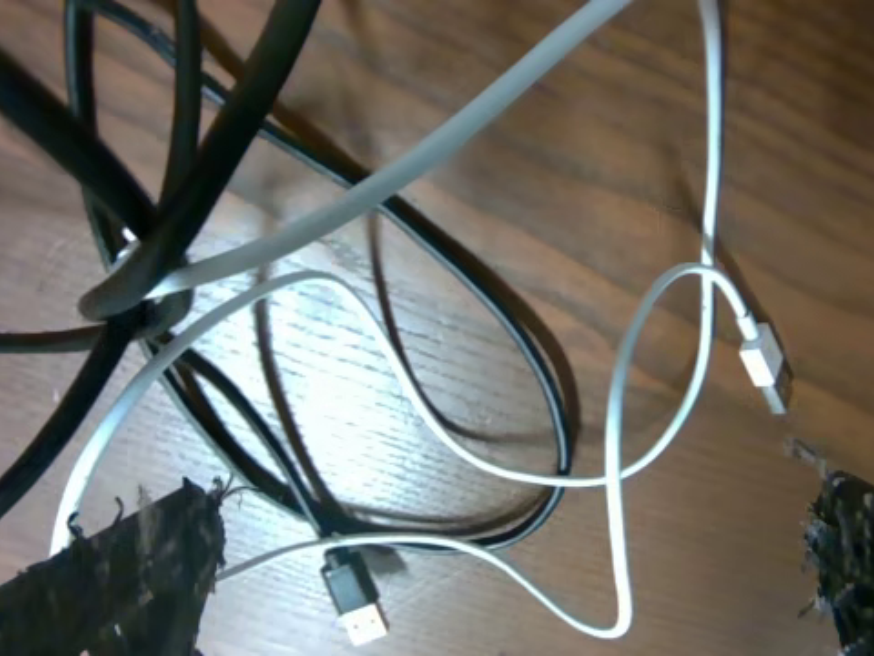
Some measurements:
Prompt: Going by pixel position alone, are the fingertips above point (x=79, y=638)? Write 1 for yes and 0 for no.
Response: 1

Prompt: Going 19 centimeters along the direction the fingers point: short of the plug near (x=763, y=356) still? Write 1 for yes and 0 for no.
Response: 0

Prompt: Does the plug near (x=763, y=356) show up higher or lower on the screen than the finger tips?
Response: higher

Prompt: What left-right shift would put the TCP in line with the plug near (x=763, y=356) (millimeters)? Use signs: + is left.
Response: -80

